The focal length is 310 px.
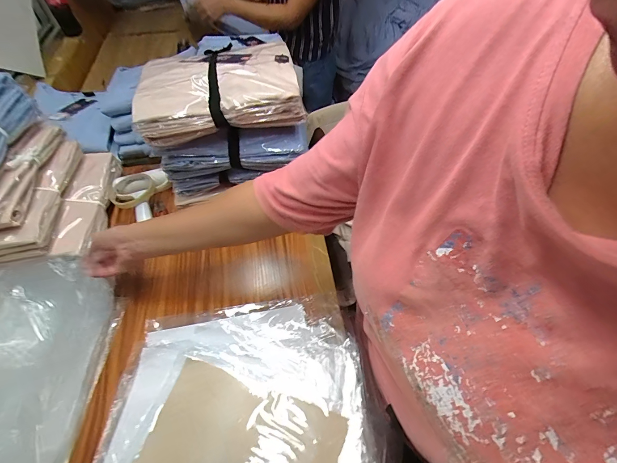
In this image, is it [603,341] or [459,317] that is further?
[459,317]

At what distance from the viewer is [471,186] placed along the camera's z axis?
19.5 centimetres

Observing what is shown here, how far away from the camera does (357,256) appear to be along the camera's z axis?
0.31m

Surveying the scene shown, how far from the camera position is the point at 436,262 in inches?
8.89

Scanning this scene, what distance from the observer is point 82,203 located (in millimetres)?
593

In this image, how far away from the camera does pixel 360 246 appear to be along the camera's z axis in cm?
30.7

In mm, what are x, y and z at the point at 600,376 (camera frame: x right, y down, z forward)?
(140, 70, 147)

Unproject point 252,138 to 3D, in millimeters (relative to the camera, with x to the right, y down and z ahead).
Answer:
(-99, -163, 541)

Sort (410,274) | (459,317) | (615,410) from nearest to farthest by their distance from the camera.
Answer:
1. (615,410)
2. (459,317)
3. (410,274)

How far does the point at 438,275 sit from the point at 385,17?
1593mm

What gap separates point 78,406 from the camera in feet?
1.41

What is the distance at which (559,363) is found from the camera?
0.529 feet

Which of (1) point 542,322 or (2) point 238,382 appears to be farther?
(2) point 238,382

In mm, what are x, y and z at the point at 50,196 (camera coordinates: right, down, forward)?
(-460, -62, 549)

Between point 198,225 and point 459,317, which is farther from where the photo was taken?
point 198,225

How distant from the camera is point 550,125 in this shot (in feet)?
0.50

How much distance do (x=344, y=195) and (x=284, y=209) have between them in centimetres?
8.5

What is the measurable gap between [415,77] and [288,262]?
0.42 metres

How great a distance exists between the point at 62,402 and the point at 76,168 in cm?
44.1

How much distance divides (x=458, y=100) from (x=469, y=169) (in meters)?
0.04

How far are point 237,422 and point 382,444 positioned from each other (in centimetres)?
19.5

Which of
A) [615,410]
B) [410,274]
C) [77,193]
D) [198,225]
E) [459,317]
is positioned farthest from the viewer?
[77,193]

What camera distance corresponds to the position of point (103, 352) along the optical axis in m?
0.49
